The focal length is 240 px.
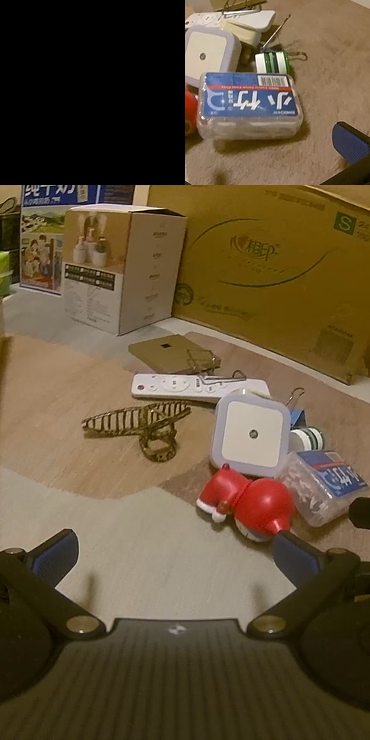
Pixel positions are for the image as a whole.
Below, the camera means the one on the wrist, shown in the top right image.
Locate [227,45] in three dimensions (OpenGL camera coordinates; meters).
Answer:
(-0.049, 0.046, -0.230)

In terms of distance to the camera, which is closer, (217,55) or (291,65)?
(217,55)

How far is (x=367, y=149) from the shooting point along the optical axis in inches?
3.79

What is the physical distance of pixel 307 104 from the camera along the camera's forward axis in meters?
0.23

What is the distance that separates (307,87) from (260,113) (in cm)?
7.8

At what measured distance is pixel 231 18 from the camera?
0.31 m

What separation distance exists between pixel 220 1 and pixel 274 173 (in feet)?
0.97

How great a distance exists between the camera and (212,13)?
1.111ft

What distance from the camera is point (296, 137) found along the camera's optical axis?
0.696ft

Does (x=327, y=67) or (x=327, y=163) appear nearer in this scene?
(x=327, y=163)

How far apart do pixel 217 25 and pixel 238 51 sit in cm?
9.7

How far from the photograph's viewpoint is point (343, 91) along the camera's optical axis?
0.24 meters

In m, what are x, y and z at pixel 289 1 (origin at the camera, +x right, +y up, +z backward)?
(0.020, 0.144, -0.363)

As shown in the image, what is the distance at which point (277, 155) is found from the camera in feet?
0.66

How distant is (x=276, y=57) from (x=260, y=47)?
48 millimetres

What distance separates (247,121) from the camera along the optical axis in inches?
7.31

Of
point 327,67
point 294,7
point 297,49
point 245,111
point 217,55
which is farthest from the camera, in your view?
point 294,7
